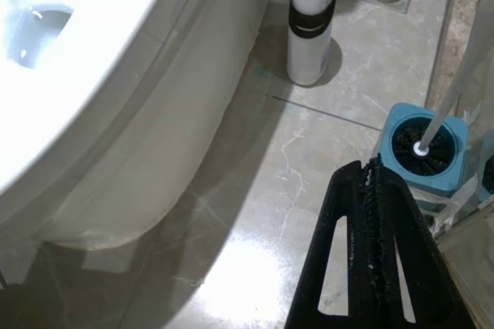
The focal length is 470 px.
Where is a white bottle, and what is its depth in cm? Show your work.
Pixel: (310, 12)
Edges: (289, 8), (333, 14)
Size in pixels = sqrt((333 - 289)**2 + (14 - 8)**2) = 44 px
True size ~ 5.7 cm
Depth = focal length * true size / size in pixels = 470 * 5.7 / 44 = 60.9 cm
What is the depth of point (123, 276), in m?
0.656
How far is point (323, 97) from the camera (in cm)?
76.2
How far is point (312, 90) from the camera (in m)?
0.763
